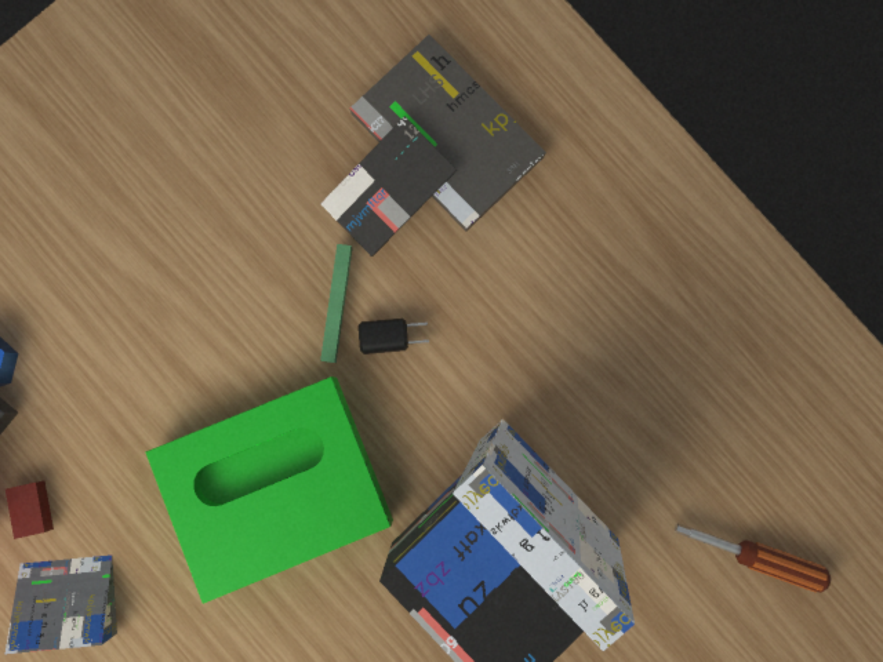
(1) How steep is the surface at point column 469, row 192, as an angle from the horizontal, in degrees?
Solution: 0 degrees
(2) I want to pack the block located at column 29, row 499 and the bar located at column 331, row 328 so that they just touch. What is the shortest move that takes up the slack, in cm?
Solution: 21.8 cm
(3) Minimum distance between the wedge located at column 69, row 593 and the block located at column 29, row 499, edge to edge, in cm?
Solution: 1.9 cm
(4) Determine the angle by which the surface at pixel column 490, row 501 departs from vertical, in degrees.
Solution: 78 degrees
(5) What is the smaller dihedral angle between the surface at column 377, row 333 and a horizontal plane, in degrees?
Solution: 3 degrees
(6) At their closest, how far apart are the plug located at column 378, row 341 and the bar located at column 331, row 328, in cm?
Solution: 1.3 cm
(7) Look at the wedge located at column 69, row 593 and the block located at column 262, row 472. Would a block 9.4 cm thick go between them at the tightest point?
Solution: No
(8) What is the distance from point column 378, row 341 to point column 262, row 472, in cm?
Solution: 12.3 cm
